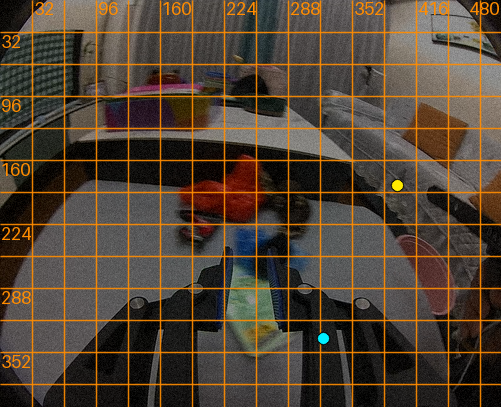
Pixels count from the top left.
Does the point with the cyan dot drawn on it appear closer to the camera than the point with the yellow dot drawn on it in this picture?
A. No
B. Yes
B.
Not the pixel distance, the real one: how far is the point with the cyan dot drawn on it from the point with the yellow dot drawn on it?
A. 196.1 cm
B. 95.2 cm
B.
